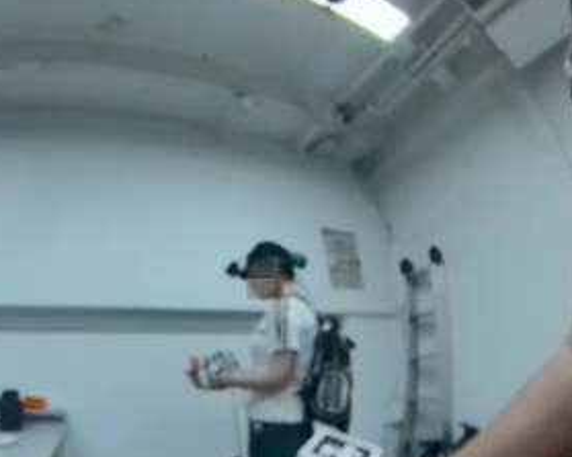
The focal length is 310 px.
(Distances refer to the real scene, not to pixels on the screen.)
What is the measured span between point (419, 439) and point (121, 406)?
267.0 centimetres

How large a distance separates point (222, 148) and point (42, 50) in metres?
1.575

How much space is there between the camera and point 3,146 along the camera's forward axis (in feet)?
5.281

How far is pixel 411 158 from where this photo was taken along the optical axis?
339.5 cm

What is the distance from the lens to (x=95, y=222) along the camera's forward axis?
1783 millimetres

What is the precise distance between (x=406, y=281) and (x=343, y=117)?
62.64 inches

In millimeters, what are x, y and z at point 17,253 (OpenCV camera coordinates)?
(-1571, 57, 1401)

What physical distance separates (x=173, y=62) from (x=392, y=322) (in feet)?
9.686

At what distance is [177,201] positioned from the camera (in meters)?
2.207

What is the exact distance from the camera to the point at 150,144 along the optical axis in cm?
229.3

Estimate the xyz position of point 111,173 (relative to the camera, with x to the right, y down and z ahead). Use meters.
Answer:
(-1.175, -0.453, 2.000)

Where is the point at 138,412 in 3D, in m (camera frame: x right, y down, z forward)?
(-0.847, 1.135, 1.526)

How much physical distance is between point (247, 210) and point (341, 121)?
102.1 cm

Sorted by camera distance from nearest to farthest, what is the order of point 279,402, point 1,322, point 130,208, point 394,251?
point 279,402 < point 1,322 < point 130,208 < point 394,251

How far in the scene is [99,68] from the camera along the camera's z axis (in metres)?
1.827

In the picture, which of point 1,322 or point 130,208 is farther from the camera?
point 130,208

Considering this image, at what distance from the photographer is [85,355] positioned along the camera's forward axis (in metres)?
1.482

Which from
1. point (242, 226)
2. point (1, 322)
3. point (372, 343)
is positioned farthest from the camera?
point (372, 343)

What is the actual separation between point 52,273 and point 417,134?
3311 mm

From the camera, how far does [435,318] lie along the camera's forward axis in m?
2.883

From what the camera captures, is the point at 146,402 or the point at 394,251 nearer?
the point at 146,402

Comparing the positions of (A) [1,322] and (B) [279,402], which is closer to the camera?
(B) [279,402]

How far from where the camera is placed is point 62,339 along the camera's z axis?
1.440 metres
